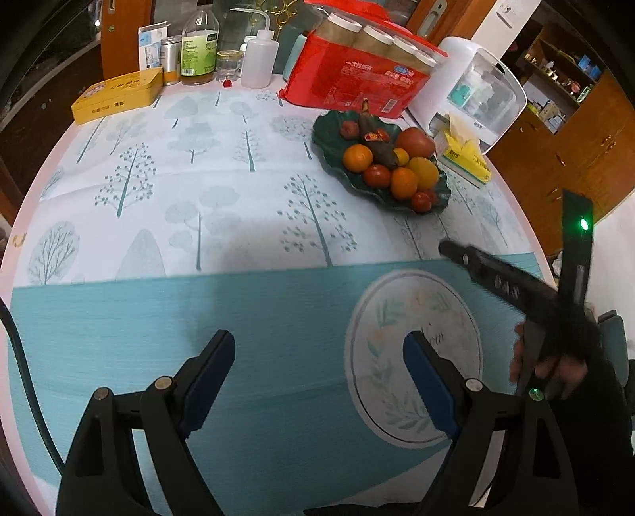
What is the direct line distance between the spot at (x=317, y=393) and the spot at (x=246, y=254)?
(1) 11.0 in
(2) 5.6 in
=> (2) 5.6 in
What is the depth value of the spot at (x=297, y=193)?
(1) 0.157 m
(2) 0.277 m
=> (2) 0.277 m
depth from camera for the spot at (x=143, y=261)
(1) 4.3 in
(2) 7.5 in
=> (2) 7.5 in
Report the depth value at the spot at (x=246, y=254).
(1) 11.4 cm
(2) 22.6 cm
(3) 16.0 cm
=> (2) 22.6 cm
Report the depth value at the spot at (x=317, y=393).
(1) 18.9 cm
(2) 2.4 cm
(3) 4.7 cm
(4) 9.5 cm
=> (1) 18.9 cm
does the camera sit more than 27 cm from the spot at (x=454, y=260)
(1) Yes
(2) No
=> (2) No
